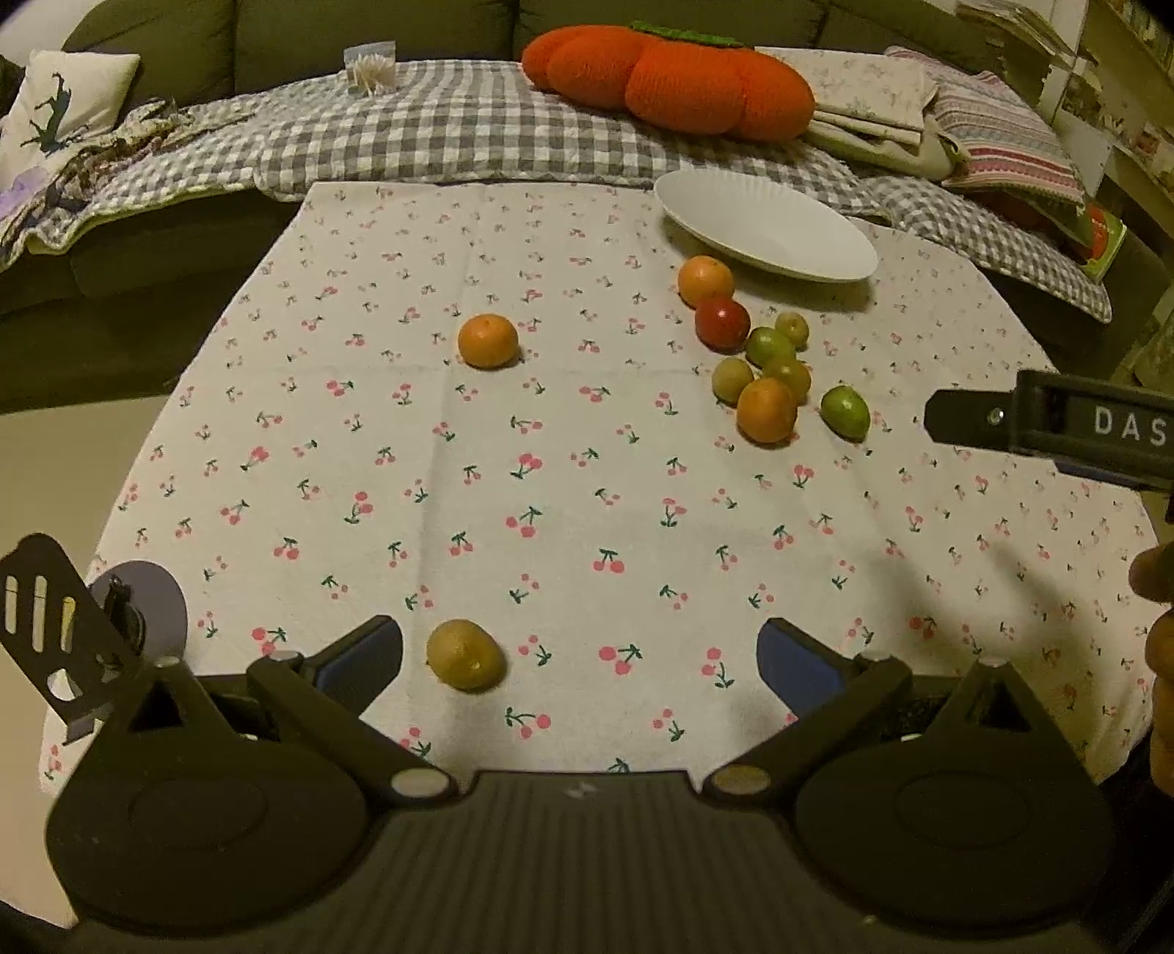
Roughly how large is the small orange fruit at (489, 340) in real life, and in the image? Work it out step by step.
True size ≈ 3.6 cm
Endpoints: (458, 345), (517, 337)
Size in pixels = sqrt((517 - 458)^2 + (345 - 337)^2) = 60 px
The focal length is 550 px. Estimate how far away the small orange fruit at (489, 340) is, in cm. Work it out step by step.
Depth = focal length * true size / size in pixels = 550 * 3.6 / 60 = 33.0 cm
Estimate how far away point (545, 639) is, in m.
0.223
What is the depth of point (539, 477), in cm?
27.6
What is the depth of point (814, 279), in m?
0.377
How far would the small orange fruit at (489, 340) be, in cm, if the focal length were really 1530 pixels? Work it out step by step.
Depth = focal length * true size / size in pixels = 1530 * 3.6 / 60 = 91.8 cm
